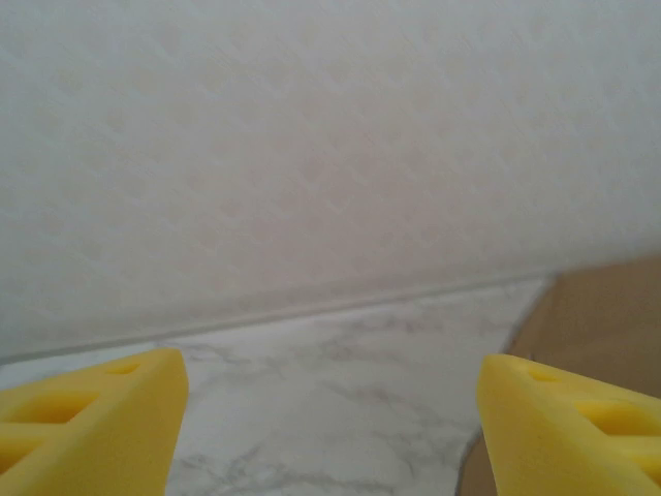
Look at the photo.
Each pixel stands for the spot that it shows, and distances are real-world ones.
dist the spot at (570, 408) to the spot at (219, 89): 16.1 inches.
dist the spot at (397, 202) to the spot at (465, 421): 10.3 inches.
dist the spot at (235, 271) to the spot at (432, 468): 12.2 inches.
